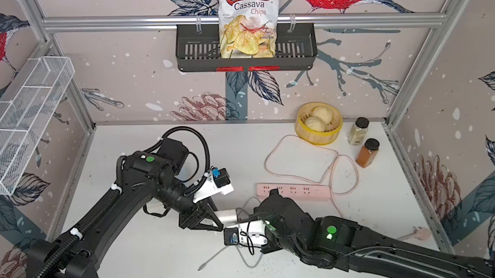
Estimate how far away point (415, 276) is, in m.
0.461
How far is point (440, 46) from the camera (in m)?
0.995
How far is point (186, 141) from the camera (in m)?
0.733
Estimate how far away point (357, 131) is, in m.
1.104
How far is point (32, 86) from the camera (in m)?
0.871
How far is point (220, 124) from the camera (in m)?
1.257
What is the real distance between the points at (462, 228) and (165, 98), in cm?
104.6
